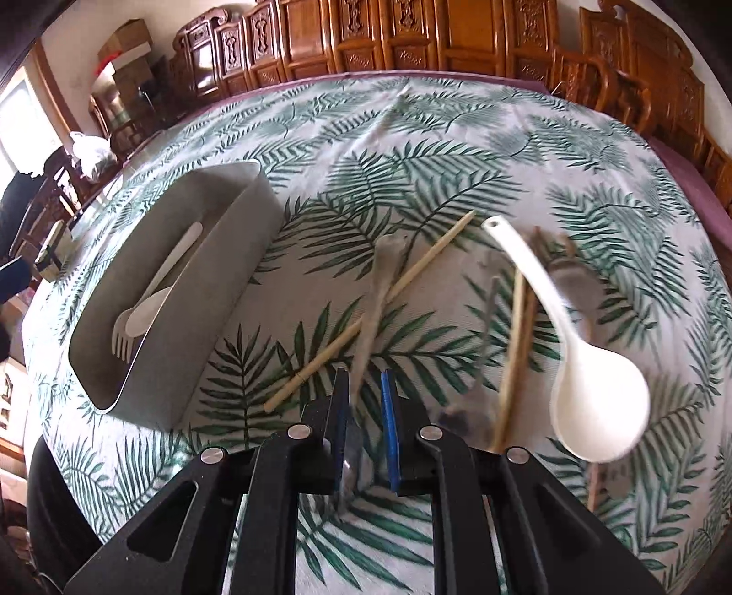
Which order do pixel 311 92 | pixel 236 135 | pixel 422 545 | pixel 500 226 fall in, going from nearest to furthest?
pixel 422 545
pixel 500 226
pixel 236 135
pixel 311 92

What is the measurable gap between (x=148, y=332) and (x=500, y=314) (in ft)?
0.650

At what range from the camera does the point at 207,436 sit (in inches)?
5.53

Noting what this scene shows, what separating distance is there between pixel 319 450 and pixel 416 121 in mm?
352

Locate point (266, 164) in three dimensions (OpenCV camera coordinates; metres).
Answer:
(-0.114, -0.168, 0.283)

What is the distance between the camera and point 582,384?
115 millimetres

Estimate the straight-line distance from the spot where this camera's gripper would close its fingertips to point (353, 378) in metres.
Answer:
0.020

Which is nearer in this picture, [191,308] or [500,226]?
[191,308]

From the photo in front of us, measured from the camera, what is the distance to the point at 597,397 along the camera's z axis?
0.345 ft

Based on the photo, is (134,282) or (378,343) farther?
(134,282)

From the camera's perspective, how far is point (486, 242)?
0.180 meters

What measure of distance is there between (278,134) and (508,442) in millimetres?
428

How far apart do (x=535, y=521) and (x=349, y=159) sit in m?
0.298

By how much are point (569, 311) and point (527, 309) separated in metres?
0.033

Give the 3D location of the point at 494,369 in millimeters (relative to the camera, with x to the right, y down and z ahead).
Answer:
(70, 32, 137)

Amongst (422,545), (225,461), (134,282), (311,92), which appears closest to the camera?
(225,461)

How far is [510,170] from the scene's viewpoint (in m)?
0.218

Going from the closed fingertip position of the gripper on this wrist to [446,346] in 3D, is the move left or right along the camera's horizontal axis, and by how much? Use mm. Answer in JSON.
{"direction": "right", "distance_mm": 44}

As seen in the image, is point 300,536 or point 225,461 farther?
point 300,536

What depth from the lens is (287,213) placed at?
22.8cm

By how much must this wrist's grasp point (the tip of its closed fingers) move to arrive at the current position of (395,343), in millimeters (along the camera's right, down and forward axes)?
(16, -18, 25)

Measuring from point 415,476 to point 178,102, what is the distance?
7.013 feet

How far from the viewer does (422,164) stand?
0.236 m

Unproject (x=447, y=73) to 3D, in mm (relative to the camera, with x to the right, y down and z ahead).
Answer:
(301, -855, 726)

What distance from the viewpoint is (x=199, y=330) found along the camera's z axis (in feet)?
0.509

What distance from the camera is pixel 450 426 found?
127 mm

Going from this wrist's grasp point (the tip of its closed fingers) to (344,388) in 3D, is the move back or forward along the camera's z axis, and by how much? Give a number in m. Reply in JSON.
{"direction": "back", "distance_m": 0.023}
